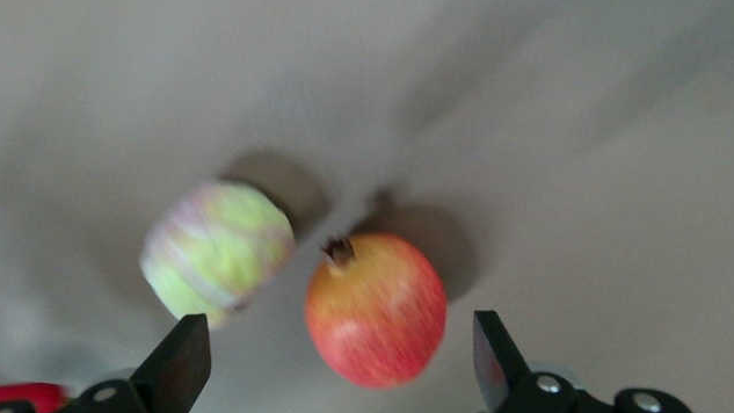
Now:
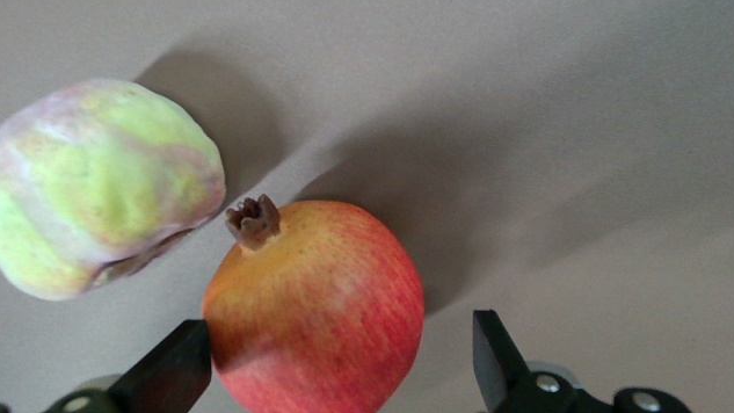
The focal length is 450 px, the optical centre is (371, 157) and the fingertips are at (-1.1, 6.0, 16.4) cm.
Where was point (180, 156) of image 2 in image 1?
[267, 232]
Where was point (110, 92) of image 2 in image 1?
[218, 198]
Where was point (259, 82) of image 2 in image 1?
[306, 166]
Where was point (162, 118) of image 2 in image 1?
[253, 210]
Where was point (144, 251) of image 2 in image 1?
[254, 294]
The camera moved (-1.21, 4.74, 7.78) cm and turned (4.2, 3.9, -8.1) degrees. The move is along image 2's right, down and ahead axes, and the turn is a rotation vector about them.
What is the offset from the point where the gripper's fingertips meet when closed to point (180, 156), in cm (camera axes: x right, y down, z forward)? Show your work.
Match in image 1: (267, 232)
Lens distortion: small
With the camera's turn undone = (267, 232) rotated by (-4.2, -3.9, 8.1) degrees = (220, 250)
Shift in y = 250 - 156 = 94 px
Pixels from centre = 250 - 157 = 93 px
Depth = (focal length × move down - pixels from centre × move ahead) / shift = (450 × 4.74 - 93 × 7.78) / 94 = (2133 - 723.54) / 94 = 1409.46 / 94 = 15.0 cm
Right of the camera = (x - centre x) × depth / focal length = (180 - 371) × 15.0 / 450 = -6.4 cm
Down from the camera = (y - centre y) × depth / focal length = (156 - 157) × 15.0 / 450 = 0.0 cm
Offset = (right, down, depth) - fingertips = (-6.4, 0.0, 15.0) - (-1.1, 6.0, 16.4) = (-5.3, -6.0, -1.4) cm
Between the fingers? no
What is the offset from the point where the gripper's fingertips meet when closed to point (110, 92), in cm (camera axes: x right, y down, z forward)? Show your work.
Match in image 1: (218, 198)
Lens distortion: small
With the camera's turn undone = (218, 198) rotated by (-4.2, -3.9, 8.1) degrees = (175, 208)
Shift in y = 208 - 92 = 116 px
Pixels from centre = 208 - 157 = 51 px
Depth = (focal length × move down - pixels from centre × move ahead) / shift = (450 × 4.74 - 51 × 7.78) / 116 = (2133 - 396.78) / 116 = 1736.22 / 116 = 15.0 cm
Right of the camera = (x - centre x) × depth / focal length = (110 - 371) × 15.0 / 450 = -8.7 cm
Down from the camera = (y - centre y) × depth / focal length = (92 - 157) × 15.0 / 450 = -2.2 cm
Offset = (right, down, depth) - fingertips = (-8.7, -2.2, 15.0) - (-1.1, 6.0, 16.4) = (-7.6, -8.2, -1.4) cm
Between the fingers? no
